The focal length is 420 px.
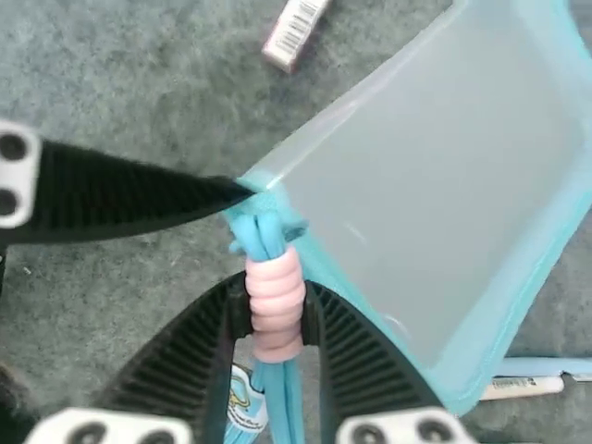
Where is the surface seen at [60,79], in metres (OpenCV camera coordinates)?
(-0.133, -0.078, 0.229)

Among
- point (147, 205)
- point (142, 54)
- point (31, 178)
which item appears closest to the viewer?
point (31, 178)

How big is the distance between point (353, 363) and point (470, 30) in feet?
0.689

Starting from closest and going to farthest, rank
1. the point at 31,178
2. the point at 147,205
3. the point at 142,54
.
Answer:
the point at 31,178 < the point at 147,205 < the point at 142,54

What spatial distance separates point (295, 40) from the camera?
225 millimetres

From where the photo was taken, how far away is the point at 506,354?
0.877 ft

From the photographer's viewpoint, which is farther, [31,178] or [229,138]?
[229,138]

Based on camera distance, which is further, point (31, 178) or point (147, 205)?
point (147, 205)

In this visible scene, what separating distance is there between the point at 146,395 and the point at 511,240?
0.227 metres

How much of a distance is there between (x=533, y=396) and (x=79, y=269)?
0.289 meters

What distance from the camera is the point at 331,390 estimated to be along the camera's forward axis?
0.087 metres

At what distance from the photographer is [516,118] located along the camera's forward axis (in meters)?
0.235

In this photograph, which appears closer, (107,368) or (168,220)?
(168,220)

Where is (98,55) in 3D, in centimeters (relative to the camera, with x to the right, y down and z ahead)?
(-11.3, -9.1, 22.9)

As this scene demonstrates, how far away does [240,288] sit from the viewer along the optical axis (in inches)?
4.54

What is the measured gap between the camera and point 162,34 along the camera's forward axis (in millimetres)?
231

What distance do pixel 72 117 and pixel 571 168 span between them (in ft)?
0.974

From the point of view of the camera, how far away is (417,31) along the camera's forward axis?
9.72 inches

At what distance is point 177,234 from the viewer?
24.0 cm

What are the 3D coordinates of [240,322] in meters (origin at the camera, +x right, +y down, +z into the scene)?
(-0.017, 0.027, 0.113)

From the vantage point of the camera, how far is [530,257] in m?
0.254

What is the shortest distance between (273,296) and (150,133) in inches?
6.38

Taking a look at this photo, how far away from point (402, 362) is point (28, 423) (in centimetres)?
24.7
